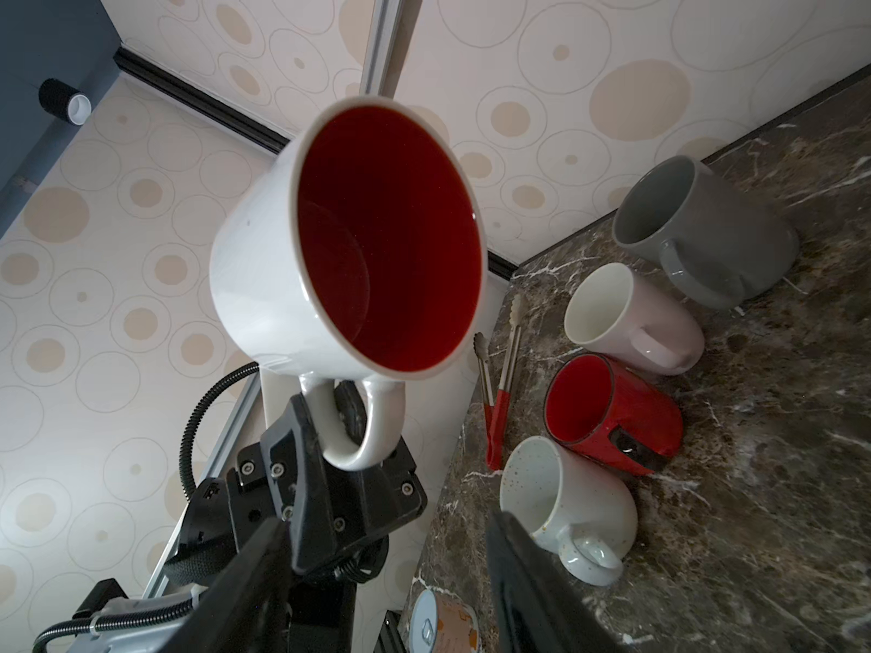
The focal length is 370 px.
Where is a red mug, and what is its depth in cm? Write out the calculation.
Position in the image: (613, 418)
Endpoints: (597, 459), (632, 373)
Apparent size = √((632 − 597)² + (459 − 373)²) = 93 px
Physical size ≈ 7.9 cm
Depth = focal length × physical size / apparent size = 370 × 7.9 / 93 = 31.4 cm
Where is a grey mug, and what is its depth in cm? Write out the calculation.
Position in the image: (693, 225)
Endpoints: (672, 282), (738, 190)
Apparent size = √((738 − 672)² + (282 − 190)²) = 113 px
Physical size ≈ 8.4 cm
Depth = focal length × physical size / apparent size = 370 × 8.4 / 113 = 27.5 cm
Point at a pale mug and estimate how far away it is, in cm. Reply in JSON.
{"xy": [573, 506], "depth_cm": 30.8}
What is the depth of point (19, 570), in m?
0.604
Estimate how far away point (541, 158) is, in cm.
58.0
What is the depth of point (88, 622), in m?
0.302
